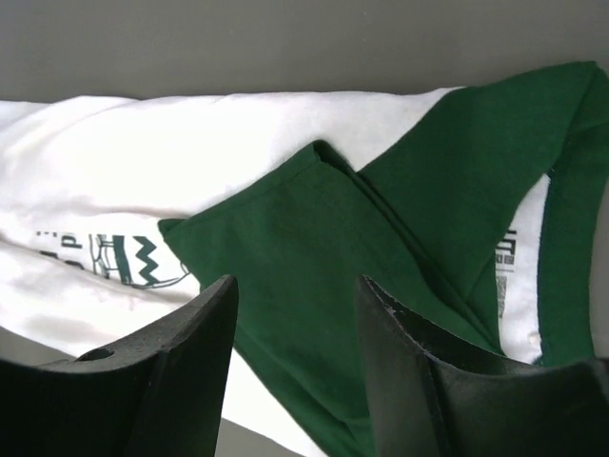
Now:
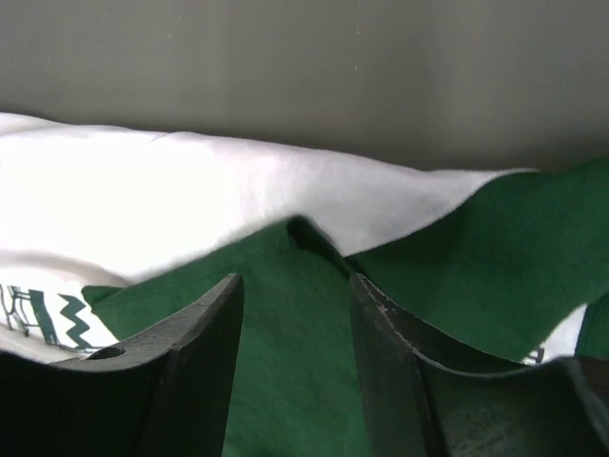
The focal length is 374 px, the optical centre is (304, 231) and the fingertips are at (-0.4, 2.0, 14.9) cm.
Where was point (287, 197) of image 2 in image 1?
[313, 126]
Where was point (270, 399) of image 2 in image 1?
[300, 301]
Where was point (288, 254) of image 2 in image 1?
[315, 173]
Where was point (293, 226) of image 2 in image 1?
[318, 148]
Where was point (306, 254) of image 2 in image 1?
[328, 171]
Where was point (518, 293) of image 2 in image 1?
[483, 182]
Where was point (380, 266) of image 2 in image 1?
[382, 174]
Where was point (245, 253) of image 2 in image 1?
[282, 177]
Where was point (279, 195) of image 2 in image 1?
[307, 126]
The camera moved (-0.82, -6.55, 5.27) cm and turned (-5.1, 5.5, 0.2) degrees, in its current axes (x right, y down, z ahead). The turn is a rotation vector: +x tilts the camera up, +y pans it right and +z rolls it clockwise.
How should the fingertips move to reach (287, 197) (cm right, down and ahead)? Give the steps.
In image 1: (313, 126)
Lens distortion: small
Without the rotation = (313, 126) rotated by (5.1, -5.5, -0.2) degrees = (276, 89)
Shift in y = 89 - 197 = -108 px
Pixels from centre = 89 - 231 = -142 px
Depth = (focal length × move down - pixels from centre × move ahead) / shift = (374 × (-6.55) - (-142) × 5.27) / (-108) = (-2449.7 - (-748.34)) / (-108) = -1701.36 / (-108) = 15.8 cm
Right of the camera = (x - centre x) × depth / focal length = (287 - 304) × 15.8 / 374 = -0.7 cm
Down from the camera = (y - centre y) × depth / focal length = (197 - 231) × 15.8 / 374 = -1.4 cm
Offset = (right, down, depth) - fingertips = (-0.7, -1.4, 15.8) - (-0.4, 2.0, 14.9) = (-0.3, -3.4, 0.9) cm
Between the fingers? no
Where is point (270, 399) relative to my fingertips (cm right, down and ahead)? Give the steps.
In image 1: (300, 301)
Lens distortion: small
Without the rotation = (300, 301) rotated by (5.1, -5.5, -0.2) degrees = (264, 267)
Shift in y = 267 - 399 = -132 px
Pixels from centre = 267 - 231 = 36 px
Depth = (focal length × move down - pixels from centre × move ahead) / shift = (374 × (-6.55) - 36 × 5.27) / (-132) = (-2449.7 - 189.72) / (-132) = -2639.42 / (-132) = 20.0 cm
Right of the camera = (x - centre x) × depth / focal length = (270 - 304) × 20.0 / 374 = -1.8 cm
Down from the camera = (y - centre y) × depth / focal length = (399 - 231) × 20.0 / 374 = 9.0 cm
Offset = (right, down, depth) - fingertips = (-1.8, 9.0, 20.0) - (-0.4, 2.0, 14.9) = (-1.4, 7.0, 5.1) cm
Between the fingers? no
